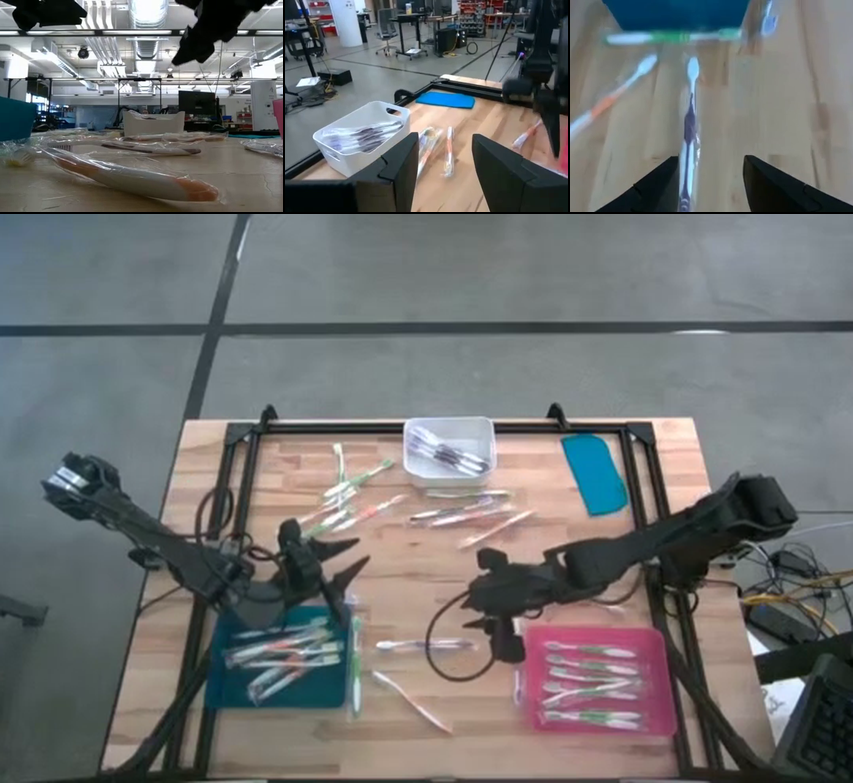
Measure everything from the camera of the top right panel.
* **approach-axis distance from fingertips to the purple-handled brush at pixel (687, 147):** 127 mm
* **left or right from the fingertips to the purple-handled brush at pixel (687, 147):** left
